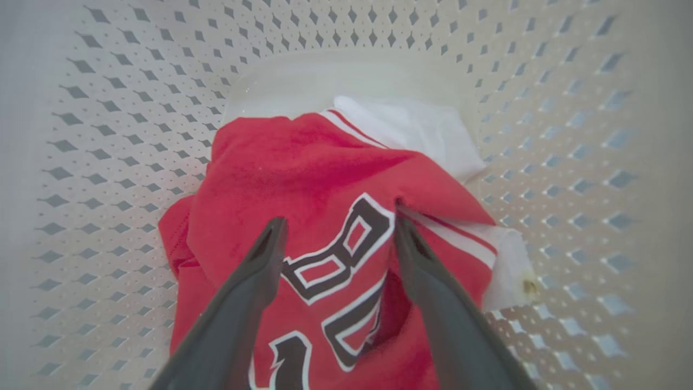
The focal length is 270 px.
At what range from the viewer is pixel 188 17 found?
13.3 centimetres

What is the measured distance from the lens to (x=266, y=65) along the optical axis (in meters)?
0.176

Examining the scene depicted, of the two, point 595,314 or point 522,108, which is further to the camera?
point 522,108

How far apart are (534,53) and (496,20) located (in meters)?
0.023

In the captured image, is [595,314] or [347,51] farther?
[347,51]

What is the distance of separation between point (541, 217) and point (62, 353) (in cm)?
22.9

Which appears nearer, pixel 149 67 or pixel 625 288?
pixel 625 288

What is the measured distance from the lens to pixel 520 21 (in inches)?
4.20

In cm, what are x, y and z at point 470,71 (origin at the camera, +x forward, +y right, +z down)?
(14.8, 7.1, -6.7)

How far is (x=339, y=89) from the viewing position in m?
0.188

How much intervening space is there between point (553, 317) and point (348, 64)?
176mm

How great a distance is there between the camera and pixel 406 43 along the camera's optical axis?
0.150m

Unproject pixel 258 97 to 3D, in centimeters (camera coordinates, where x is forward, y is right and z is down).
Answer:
(19.9, -6.6, -7.0)

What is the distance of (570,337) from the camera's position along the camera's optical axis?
101 mm

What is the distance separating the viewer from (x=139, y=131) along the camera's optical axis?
141 millimetres

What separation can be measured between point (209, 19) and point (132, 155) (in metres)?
0.085

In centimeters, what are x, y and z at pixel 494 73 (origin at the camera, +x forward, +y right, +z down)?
(13.5, 7.8, -6.1)

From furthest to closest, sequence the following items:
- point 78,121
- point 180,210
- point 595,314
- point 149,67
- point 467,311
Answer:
1. point 180,210
2. point 149,67
3. point 78,121
4. point 595,314
5. point 467,311

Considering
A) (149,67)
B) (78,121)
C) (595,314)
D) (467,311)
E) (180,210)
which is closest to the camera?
(467,311)

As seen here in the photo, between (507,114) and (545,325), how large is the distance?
4.11 inches

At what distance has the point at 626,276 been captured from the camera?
8.0cm

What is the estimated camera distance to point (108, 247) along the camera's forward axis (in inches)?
5.23
